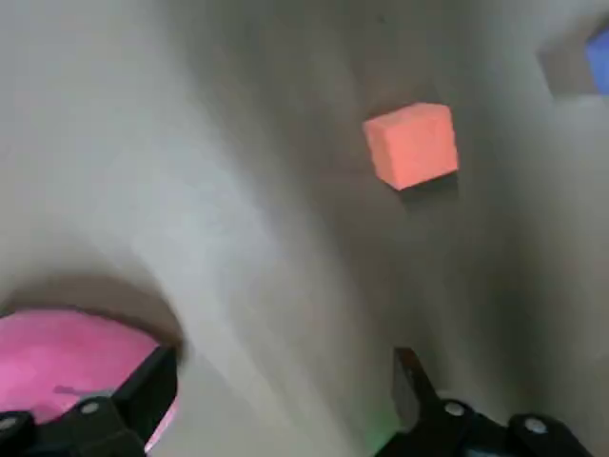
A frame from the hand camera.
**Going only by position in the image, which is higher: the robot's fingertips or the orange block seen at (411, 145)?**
the orange block seen at (411, 145)

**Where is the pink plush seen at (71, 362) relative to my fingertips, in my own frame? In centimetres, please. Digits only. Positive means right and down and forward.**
-19.4, 7.8, 14.4

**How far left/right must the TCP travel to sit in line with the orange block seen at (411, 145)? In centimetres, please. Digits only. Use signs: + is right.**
10.0

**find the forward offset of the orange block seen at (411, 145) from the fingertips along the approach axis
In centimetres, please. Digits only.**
19.4

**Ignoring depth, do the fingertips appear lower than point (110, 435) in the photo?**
no

